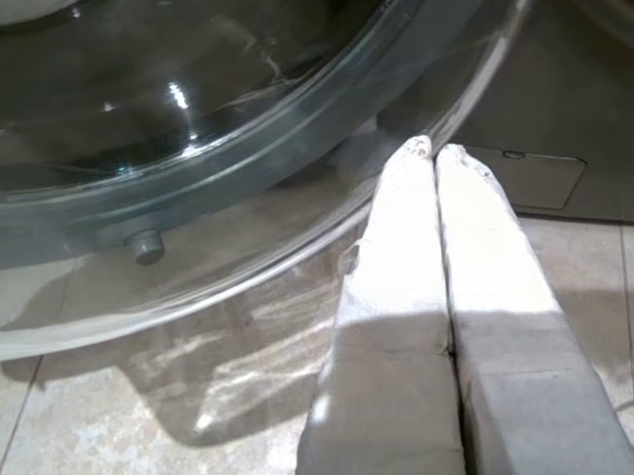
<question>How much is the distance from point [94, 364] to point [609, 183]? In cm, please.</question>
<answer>62.2</answer>
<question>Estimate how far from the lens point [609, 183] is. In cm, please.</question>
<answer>69.6</answer>
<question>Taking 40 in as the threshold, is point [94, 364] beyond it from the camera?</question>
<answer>no</answer>
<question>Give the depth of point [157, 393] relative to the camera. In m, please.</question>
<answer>0.741</answer>
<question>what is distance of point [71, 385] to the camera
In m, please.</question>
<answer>0.754</answer>
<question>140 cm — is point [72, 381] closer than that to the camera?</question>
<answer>yes</answer>
